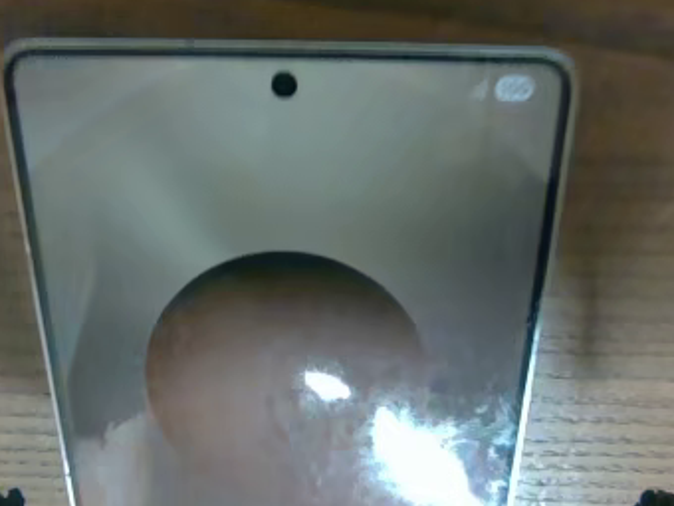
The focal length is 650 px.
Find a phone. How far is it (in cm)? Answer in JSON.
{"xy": [292, 197], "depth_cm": 9.3}
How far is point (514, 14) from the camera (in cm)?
9.4
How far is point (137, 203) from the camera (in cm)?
9.3
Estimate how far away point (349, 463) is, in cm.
10.9
